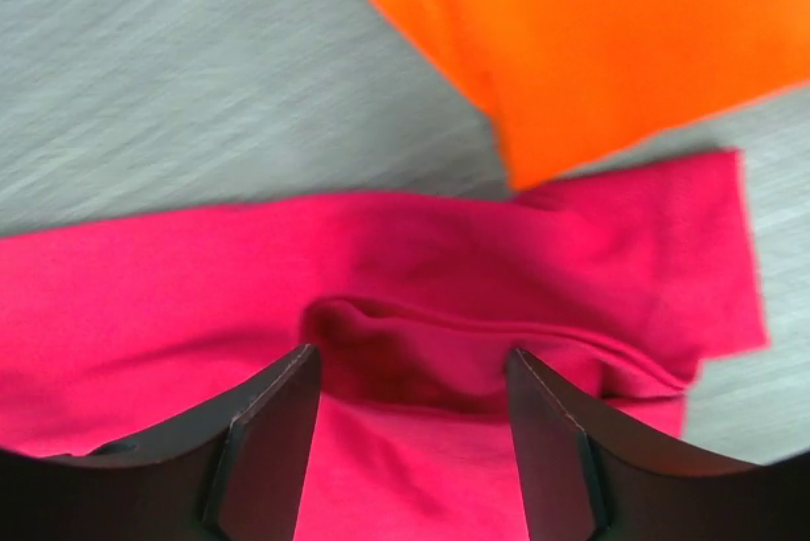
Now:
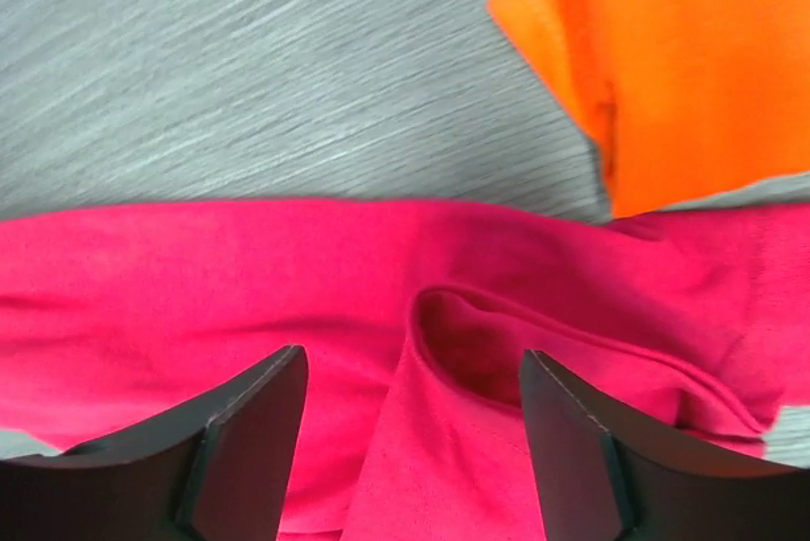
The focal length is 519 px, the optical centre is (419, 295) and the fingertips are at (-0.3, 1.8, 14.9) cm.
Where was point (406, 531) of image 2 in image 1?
out of view
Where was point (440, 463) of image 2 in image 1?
[374, 470]
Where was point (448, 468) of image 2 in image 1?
[383, 475]
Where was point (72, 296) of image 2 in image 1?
out of view
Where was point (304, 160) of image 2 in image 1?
[191, 167]
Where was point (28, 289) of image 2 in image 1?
out of view
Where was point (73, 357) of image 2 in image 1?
out of view
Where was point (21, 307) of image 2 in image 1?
out of view
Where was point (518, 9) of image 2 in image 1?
out of view
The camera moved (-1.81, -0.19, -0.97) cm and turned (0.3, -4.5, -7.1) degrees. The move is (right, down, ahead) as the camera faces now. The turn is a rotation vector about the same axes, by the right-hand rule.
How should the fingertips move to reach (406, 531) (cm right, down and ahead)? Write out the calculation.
In image 1: out of view, so can't triangulate
Estimated depth: about 20.5 cm
Right of the camera = (x - centre x) * depth / focal length = (406 - 419) * 20.5 / 519 = -0.5 cm
Down from the camera = (y - centre y) * depth / focal length = (531 - 295) * 20.5 / 519 = 9.3 cm
From the fingertips = (right, down, depth) - fingertips = (-0.5, 9.3, 20.5) - (-0.3, 1.8, 14.9) = (-0.2, 7.5, 5.6) cm
Would the fingertips close on that exact spot? no
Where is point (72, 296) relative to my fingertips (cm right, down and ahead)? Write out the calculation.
In image 1: out of view, so can't triangulate
Estimated depth: about 25.5 cm
Right of the camera: about -17.3 cm
Down from the camera: about 0.1 cm
From the fingertips = (right, down, depth) - fingertips = (-17.3, 0.1, 25.5) - (-0.3, 1.8, 14.9) = (-17.0, -1.7, 10.6) cm
Would the fingertips close on that exact spot? no
